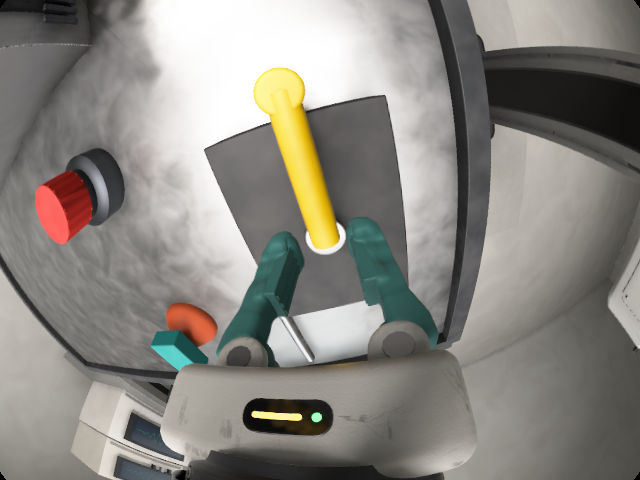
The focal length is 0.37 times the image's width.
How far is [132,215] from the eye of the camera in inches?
10.06

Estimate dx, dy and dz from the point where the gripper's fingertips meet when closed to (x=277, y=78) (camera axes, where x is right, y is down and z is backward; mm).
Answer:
(-30, -108, -8)

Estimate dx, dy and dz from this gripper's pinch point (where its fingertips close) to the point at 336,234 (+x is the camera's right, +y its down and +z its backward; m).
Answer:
(0.012, -0.006, -0.078)

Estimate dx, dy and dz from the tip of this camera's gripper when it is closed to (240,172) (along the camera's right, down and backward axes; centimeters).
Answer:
(-7.1, -6.0, -6.9)

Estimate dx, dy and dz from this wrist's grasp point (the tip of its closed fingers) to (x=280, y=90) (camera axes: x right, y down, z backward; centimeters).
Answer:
(-2.8, -10.1, -1.2)

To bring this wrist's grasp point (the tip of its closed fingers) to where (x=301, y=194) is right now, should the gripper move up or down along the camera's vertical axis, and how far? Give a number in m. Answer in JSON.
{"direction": "up", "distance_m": 0.036}

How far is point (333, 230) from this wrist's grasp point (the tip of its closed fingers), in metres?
0.076

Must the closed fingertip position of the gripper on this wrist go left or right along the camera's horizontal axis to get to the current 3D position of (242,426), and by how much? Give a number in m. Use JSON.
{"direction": "left", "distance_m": 0.018}

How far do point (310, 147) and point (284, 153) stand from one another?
0.063 ft

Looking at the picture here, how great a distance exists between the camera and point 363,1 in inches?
5.78

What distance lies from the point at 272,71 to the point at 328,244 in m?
0.141

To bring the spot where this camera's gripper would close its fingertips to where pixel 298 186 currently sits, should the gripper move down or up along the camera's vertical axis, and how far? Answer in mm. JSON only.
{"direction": "up", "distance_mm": 42}

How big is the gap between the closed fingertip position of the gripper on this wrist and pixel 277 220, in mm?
106

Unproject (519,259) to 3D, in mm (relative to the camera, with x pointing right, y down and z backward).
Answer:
(1467, 143, -1317)

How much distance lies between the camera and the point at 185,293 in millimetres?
333

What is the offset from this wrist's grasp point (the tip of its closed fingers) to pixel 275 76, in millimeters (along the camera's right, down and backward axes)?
(-32, -110, -7)

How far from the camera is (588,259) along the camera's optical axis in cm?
146.1

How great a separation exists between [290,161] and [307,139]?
2.0 cm

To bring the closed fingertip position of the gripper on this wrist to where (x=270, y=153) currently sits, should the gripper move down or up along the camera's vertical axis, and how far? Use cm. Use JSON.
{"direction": "up", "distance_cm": 7.3}

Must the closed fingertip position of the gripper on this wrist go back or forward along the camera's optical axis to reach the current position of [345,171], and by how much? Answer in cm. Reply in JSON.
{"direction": "forward", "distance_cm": 7.4}
